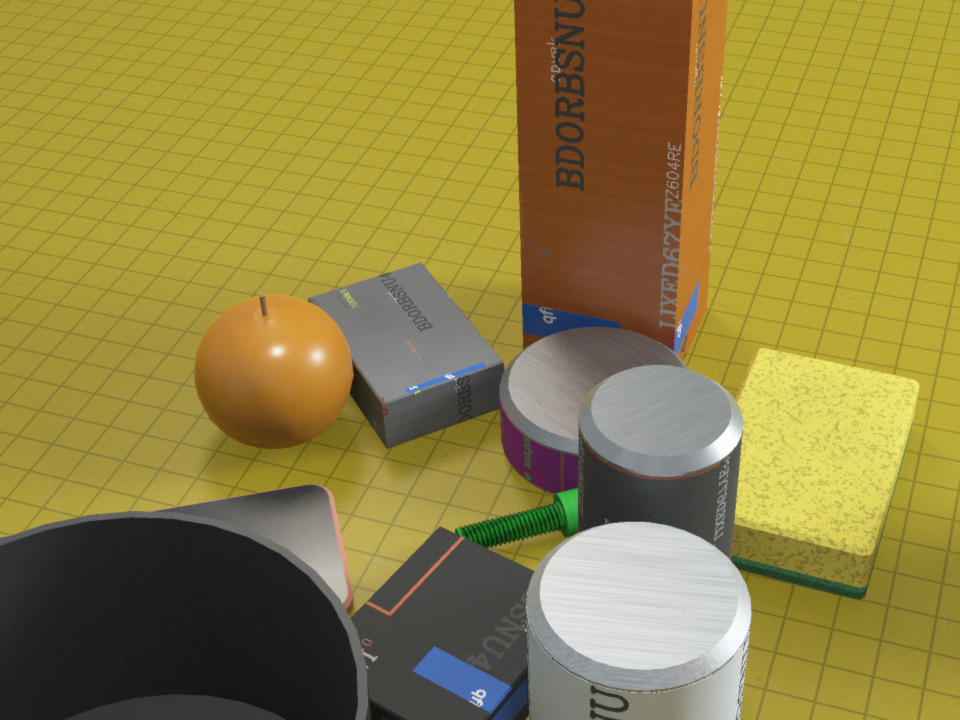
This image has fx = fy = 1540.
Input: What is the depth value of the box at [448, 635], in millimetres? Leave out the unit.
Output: 565
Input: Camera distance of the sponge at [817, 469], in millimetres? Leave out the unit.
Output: 625
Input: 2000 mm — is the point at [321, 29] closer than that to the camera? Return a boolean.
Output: True
